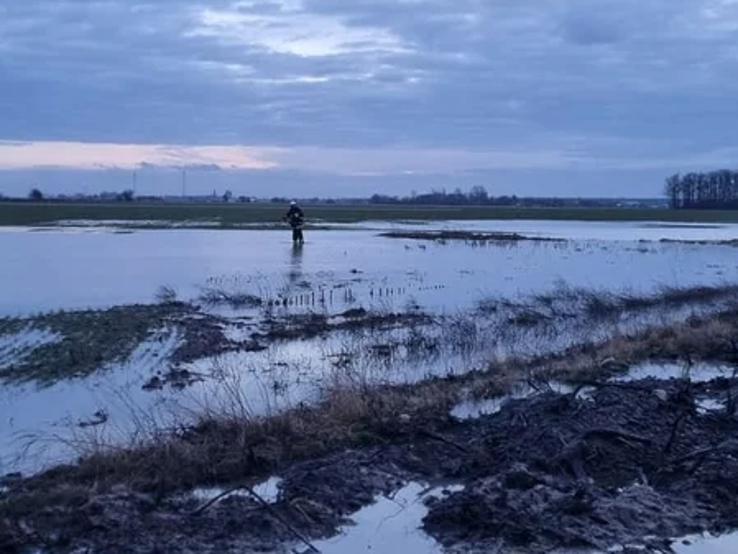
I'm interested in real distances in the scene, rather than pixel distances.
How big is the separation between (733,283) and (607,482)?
26259 mm

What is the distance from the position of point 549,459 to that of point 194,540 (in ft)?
12.2

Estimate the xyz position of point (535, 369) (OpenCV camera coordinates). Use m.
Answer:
(2.59, 1.44, 16.22)

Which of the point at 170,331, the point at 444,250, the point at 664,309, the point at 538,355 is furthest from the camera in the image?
the point at 444,250

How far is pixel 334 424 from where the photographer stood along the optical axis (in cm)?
1159

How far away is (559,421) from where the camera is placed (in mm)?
11519

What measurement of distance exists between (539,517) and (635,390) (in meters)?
5.37

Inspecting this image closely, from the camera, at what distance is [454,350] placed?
1944cm

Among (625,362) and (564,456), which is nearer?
(564,456)

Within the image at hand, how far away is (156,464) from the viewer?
394 inches

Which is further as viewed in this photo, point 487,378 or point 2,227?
point 2,227

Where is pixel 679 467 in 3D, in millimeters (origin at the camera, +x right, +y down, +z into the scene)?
(2996, 1844, 10086)

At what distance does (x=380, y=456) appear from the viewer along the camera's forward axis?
10.7 m

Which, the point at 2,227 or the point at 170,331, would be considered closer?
the point at 170,331

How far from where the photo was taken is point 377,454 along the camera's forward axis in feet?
35.3

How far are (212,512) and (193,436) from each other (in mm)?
2324

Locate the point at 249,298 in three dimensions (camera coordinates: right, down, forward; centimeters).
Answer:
(-326, 59, 2788)

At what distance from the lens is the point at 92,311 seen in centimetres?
2422

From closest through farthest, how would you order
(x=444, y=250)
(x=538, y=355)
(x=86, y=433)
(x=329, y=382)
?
(x=86, y=433) < (x=329, y=382) < (x=538, y=355) < (x=444, y=250)

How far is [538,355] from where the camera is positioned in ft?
60.0

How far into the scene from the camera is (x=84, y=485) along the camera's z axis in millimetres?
9445

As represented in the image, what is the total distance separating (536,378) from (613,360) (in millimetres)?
2383

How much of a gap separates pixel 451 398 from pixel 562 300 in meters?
14.4
